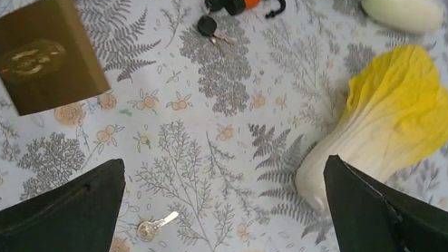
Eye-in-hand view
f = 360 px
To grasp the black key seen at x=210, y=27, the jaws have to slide left.
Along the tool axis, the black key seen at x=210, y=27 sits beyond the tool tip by 27.7 cm.
